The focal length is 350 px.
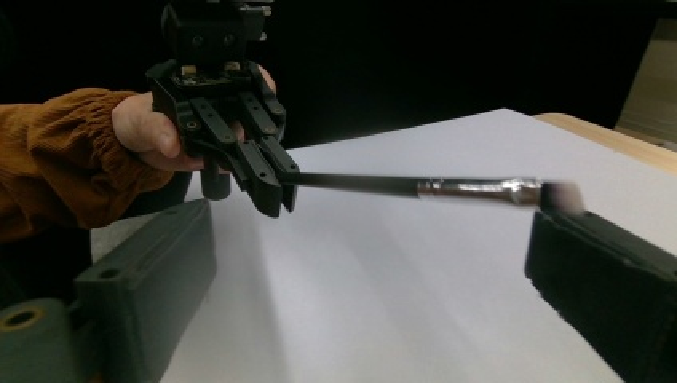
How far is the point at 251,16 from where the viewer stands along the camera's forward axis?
0.223 metres

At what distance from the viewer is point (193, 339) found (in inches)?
9.39

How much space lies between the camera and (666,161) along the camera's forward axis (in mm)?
407

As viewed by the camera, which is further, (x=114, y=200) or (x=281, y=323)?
(x=114, y=200)

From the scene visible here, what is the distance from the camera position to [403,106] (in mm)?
868

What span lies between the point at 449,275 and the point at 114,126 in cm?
28.5

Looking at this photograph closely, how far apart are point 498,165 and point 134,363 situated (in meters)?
0.411

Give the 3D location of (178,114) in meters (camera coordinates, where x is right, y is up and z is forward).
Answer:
(-0.091, 0.043, 0.196)

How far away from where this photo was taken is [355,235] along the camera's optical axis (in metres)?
0.320

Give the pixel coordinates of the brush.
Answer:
(376, 184)

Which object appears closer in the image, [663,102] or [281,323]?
[281,323]

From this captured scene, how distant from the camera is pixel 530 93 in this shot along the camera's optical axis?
95.9cm

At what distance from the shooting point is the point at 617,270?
0.215 ft

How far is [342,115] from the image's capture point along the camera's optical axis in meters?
0.841

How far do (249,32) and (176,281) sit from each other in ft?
0.678

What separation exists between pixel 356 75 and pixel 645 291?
80.2 cm

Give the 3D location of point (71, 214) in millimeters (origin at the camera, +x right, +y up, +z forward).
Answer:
(-241, -22, 310)

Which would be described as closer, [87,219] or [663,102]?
[87,219]
